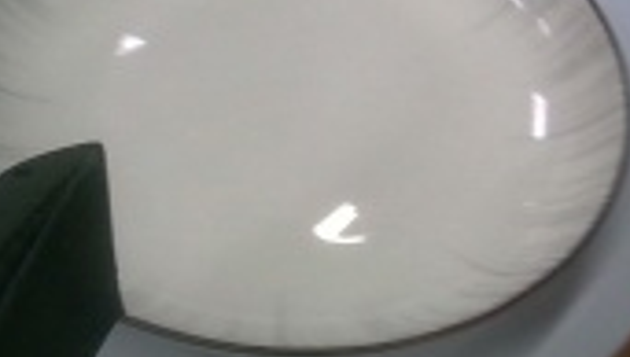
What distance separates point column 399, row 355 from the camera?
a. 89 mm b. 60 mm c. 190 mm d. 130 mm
c
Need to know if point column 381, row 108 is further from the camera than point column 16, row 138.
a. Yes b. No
a
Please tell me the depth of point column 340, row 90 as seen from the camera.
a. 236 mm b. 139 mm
a
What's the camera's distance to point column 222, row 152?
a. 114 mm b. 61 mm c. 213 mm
c
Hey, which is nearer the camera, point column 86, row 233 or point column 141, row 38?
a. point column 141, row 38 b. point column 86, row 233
b
